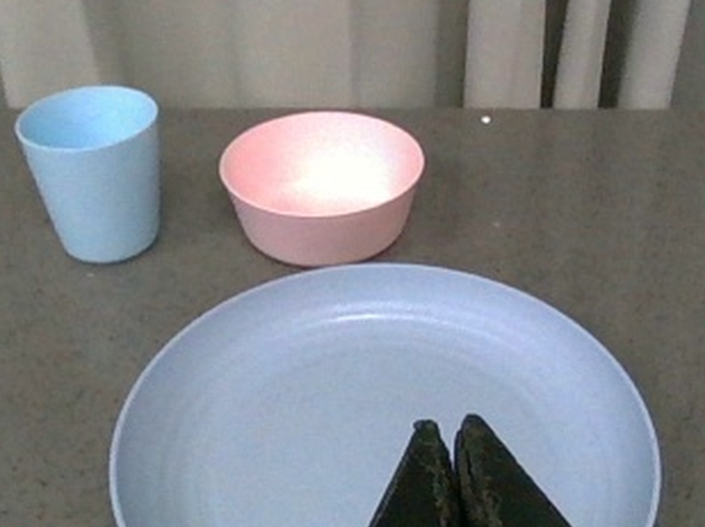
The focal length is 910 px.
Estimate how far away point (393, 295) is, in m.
0.471
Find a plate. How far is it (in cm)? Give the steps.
Position in the image: (261, 439)
Edge pixels: (116, 521), (628, 379)
Size in the image = sqrt((628 - 116)^2 + (521 - 379)^2) = 531 px
True size ≈ 22.3 cm
Distance = focal length * true size / size in the image = 910 * 22.3 / 531 = 38.2 cm
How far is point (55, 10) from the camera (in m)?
0.652
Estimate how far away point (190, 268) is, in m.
0.530
